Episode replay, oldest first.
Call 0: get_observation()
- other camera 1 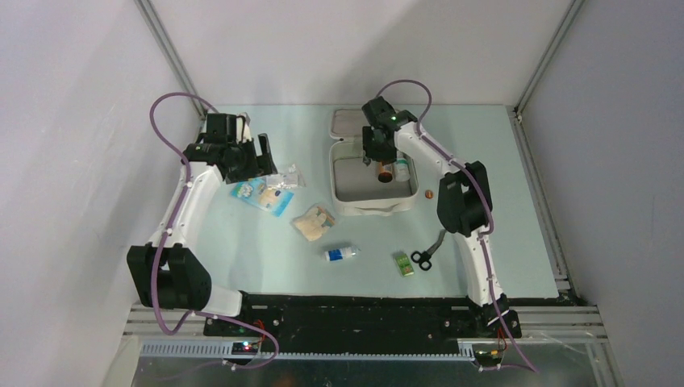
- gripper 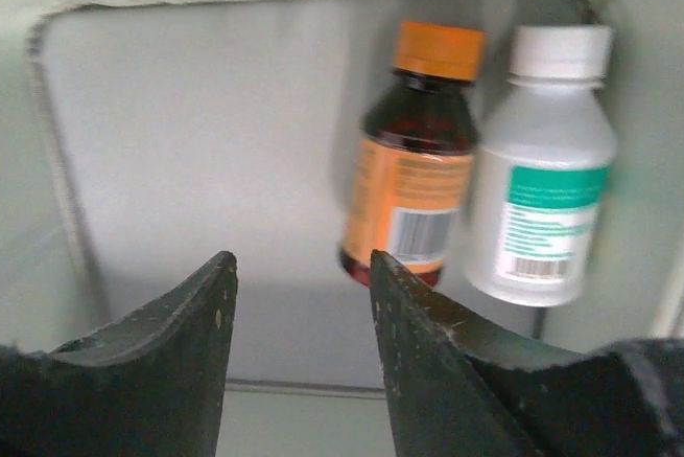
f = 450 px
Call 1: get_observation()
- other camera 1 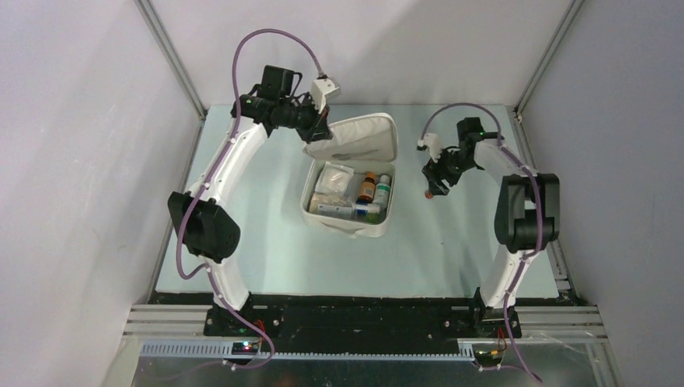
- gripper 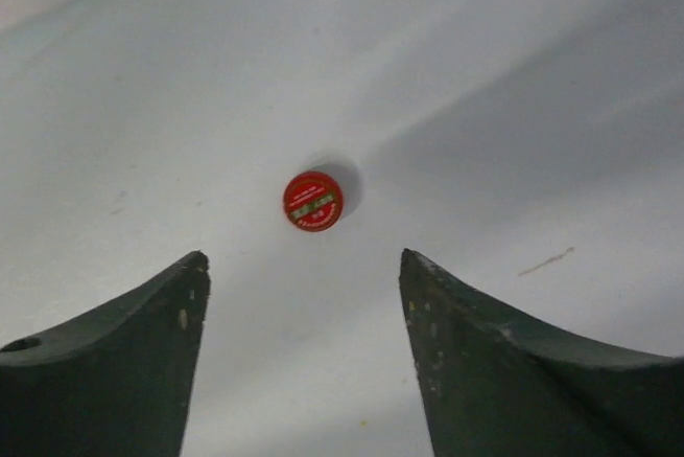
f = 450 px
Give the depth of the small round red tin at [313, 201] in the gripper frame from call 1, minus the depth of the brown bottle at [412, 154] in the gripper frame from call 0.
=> 3.4 centimetres
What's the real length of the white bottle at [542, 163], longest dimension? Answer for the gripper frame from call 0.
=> 10.1 centimetres
